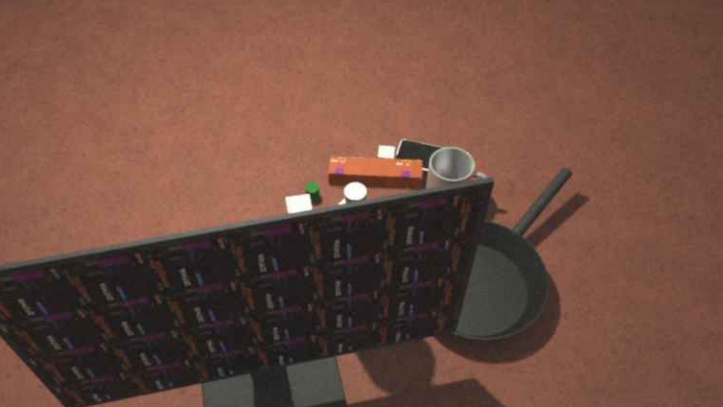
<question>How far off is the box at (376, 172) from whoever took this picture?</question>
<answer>Around 130.8cm.</answer>
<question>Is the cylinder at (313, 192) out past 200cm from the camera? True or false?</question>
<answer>False.</answer>
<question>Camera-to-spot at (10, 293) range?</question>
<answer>The spot at (10, 293) sits about 71.2cm away.</answer>
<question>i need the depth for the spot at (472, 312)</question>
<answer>Its depth is about 115.9cm.</answer>
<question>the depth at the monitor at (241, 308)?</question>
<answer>About 84.5cm from the camera.</answer>
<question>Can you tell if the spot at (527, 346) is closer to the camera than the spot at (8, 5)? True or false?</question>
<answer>True.</answer>
